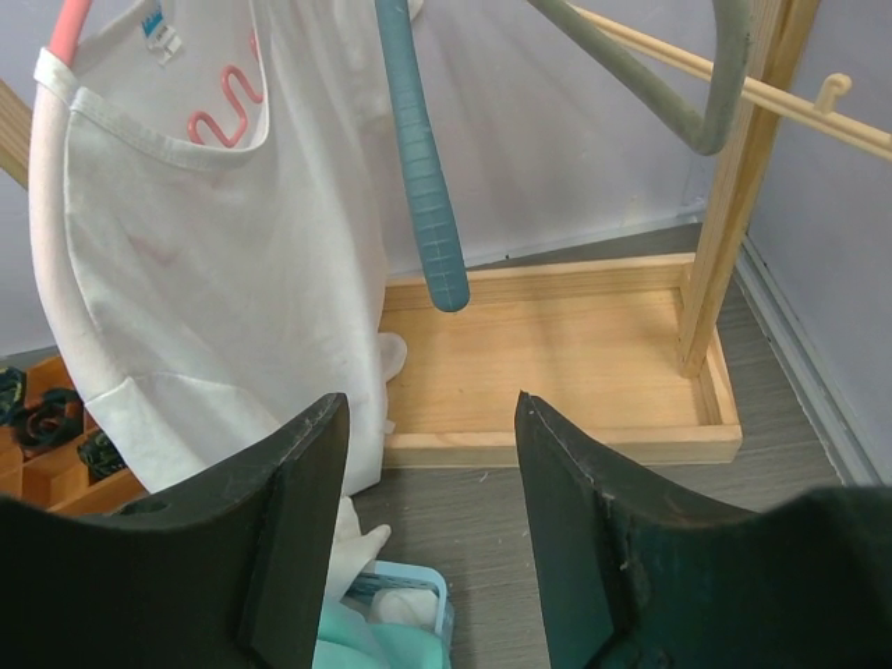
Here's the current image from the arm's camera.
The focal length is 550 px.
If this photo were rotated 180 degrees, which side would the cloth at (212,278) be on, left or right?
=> right
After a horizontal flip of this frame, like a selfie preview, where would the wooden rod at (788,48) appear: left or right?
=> left
